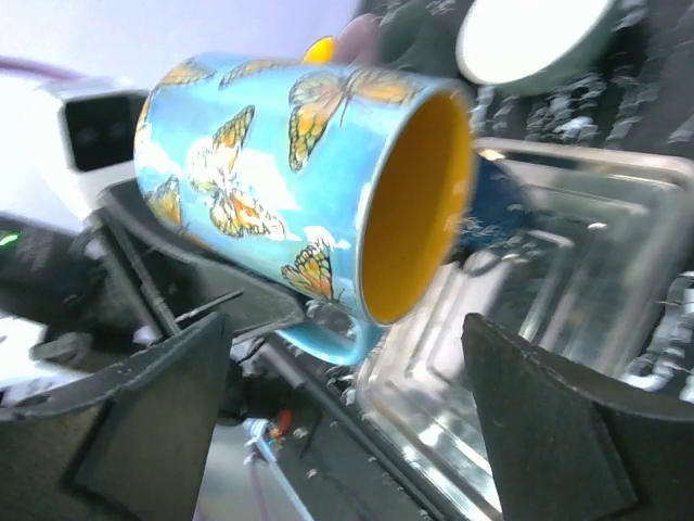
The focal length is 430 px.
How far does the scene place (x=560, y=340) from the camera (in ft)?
1.215

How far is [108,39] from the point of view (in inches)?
25.27

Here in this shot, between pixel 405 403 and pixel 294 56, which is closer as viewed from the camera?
pixel 405 403

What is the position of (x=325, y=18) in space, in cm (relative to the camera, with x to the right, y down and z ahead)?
(-4.9, -47.6, 81.5)

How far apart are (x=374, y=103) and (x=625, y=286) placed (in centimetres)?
31.5

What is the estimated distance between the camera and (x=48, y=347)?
1.035ft

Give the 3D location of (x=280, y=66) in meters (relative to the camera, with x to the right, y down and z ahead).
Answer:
(-0.026, -0.071, 0.152)

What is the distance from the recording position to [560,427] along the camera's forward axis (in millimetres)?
79

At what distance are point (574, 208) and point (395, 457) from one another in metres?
0.319

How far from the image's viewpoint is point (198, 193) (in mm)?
150

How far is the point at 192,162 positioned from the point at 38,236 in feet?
0.579

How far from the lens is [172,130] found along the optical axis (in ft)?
0.489

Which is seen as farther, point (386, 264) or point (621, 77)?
point (621, 77)

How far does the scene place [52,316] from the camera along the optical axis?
0.888ft

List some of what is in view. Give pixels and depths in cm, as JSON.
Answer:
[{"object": "mug", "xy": [271, 163], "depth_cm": 12.9}]

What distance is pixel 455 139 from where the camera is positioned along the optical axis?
0.502 feet

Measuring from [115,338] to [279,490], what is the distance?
388 millimetres

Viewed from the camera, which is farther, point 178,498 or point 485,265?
point 485,265
